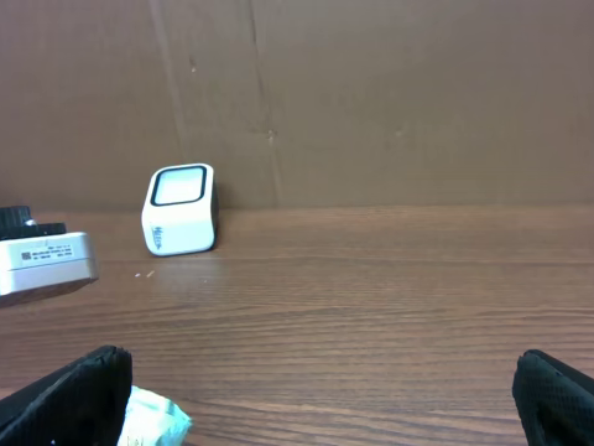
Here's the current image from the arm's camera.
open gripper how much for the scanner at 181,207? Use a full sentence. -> To grasp the scanner at 181,207, the gripper must open about 0.095 m.
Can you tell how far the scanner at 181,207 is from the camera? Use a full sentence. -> In this image, the depth of the scanner at 181,207 is roughly 0.518 m.
